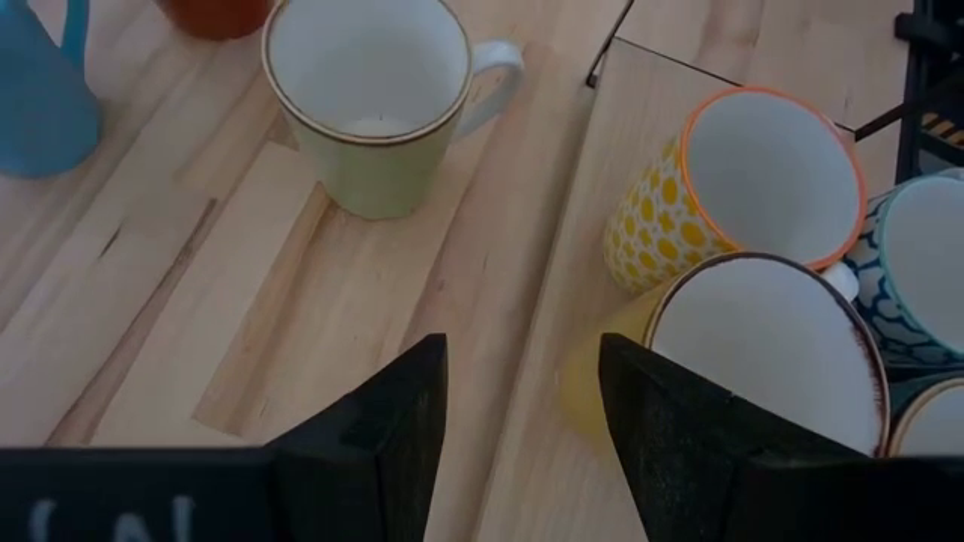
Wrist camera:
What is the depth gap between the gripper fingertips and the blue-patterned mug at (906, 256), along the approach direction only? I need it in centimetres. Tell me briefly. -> It's 10.3 cm.
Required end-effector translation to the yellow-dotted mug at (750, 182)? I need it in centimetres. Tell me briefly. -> You'd move 10.6 cm right, 2.1 cm up and 11.8 cm forward.
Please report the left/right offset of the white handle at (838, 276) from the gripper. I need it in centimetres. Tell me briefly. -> Approximately 13.3 cm right.
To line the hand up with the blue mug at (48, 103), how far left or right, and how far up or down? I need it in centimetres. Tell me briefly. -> Move the gripper 24.6 cm left and 5.4 cm up.
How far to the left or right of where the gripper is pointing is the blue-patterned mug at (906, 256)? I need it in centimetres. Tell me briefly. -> About 17.1 cm right.
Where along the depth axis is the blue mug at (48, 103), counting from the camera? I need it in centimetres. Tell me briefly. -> 26.0 cm from the camera.
